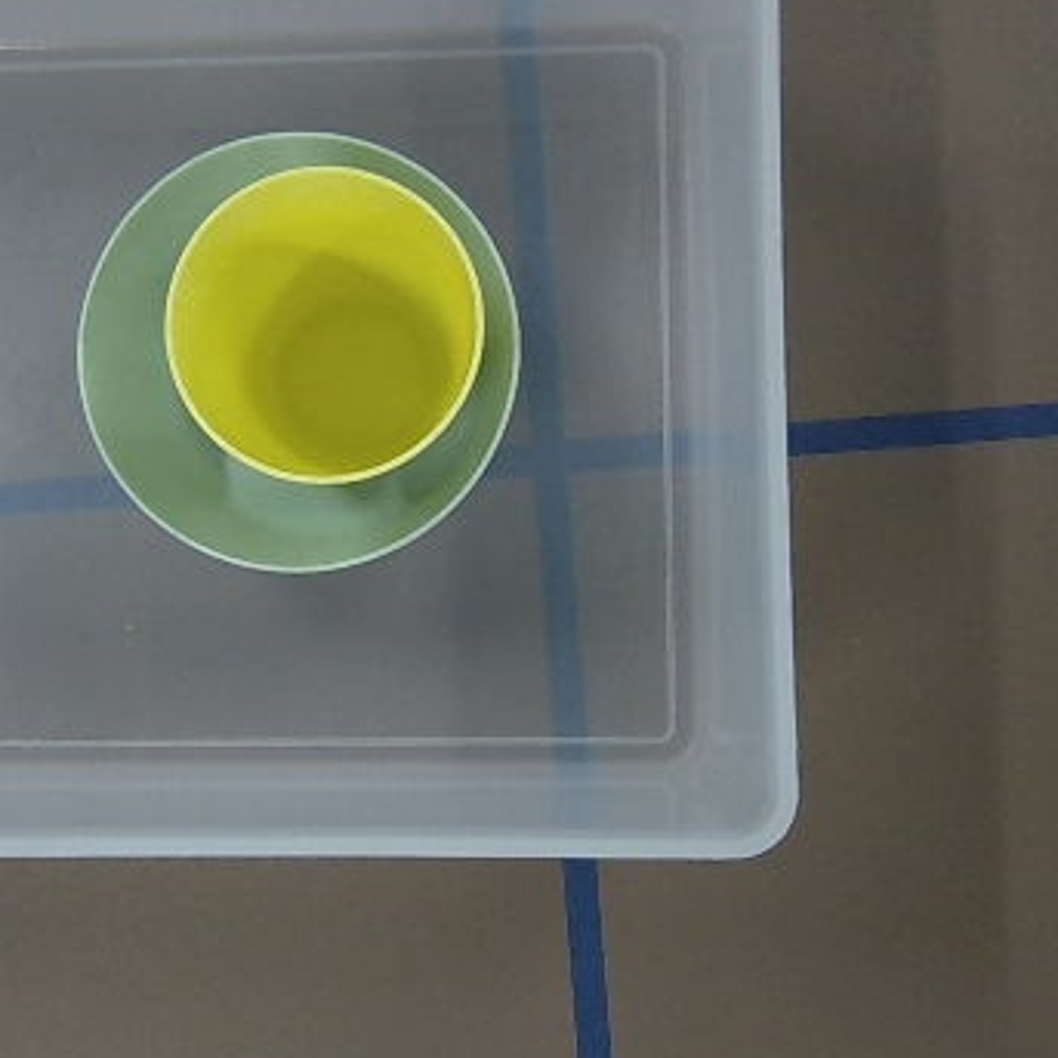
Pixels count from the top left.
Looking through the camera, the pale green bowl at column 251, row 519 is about 39.6 centimetres away.
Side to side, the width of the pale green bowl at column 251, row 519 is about 11.7 centimetres.
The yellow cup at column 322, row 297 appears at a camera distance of 41.2 centimetres.
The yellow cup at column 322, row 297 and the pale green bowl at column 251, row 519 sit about 6.9 centimetres from each other.
